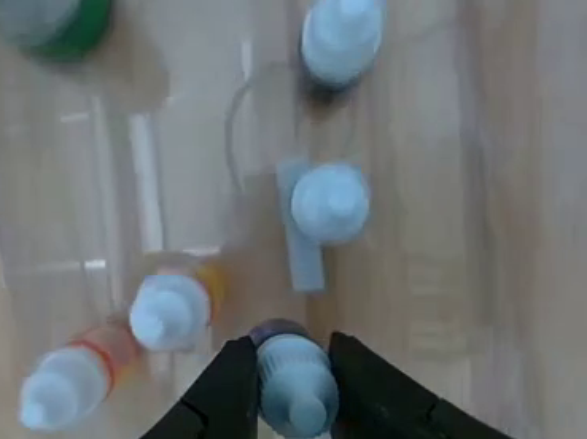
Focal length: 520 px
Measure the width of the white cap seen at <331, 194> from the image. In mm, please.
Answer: 19 millimeters
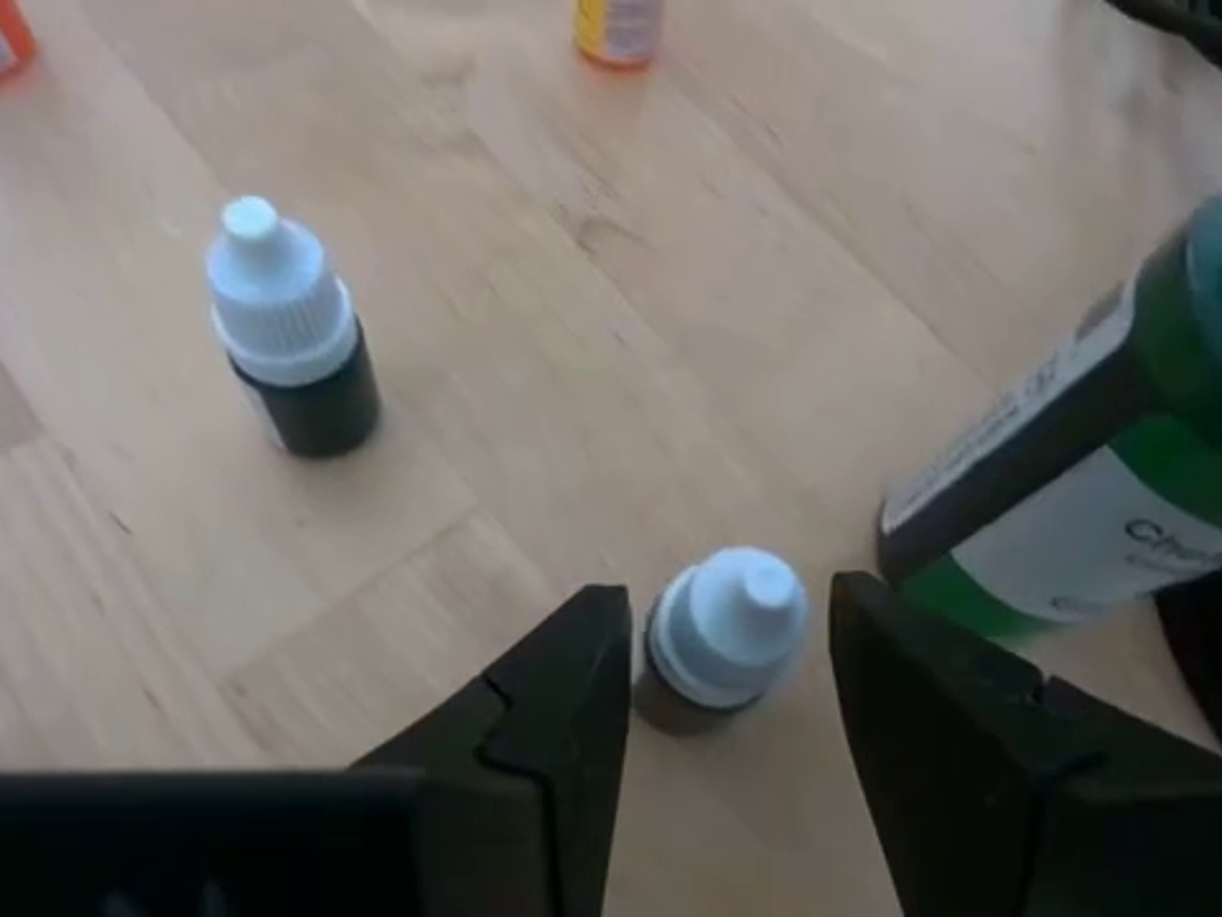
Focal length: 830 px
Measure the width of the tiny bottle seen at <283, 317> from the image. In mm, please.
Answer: 17 millimeters
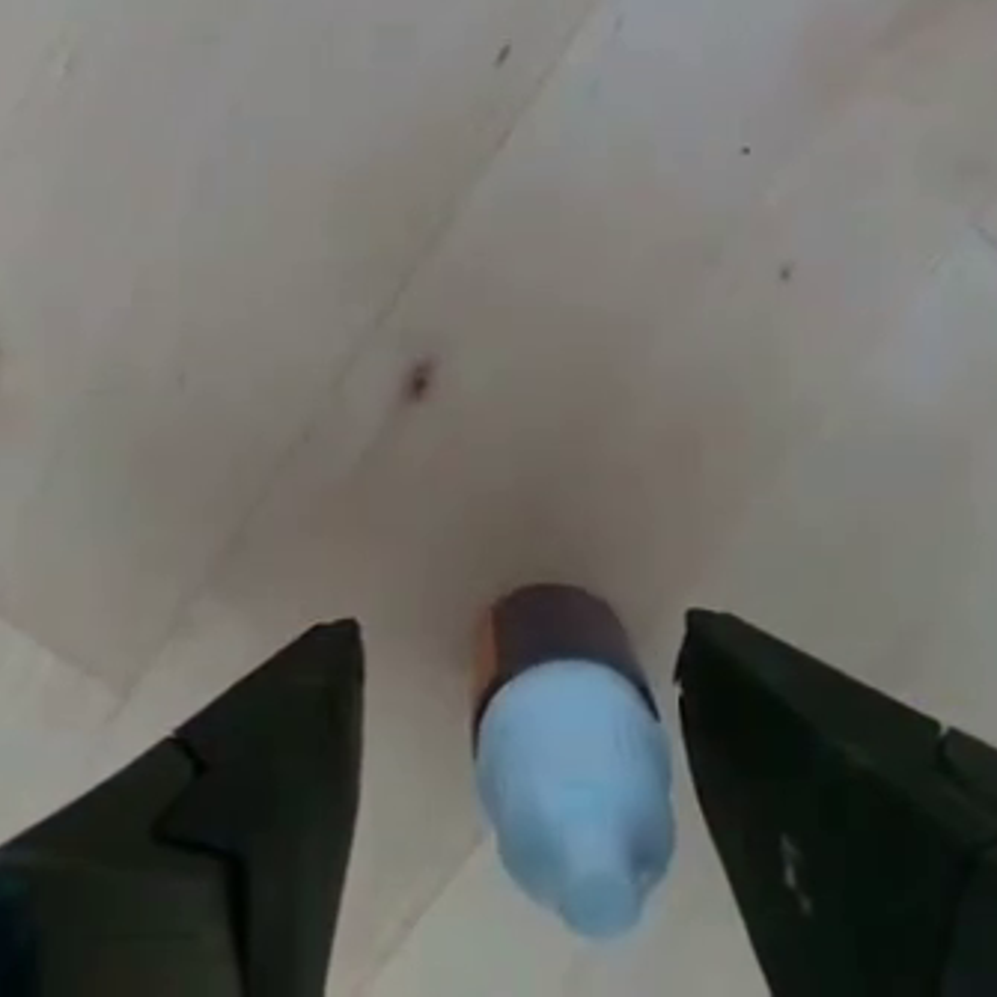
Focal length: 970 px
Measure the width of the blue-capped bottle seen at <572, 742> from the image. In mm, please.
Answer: 18 millimeters
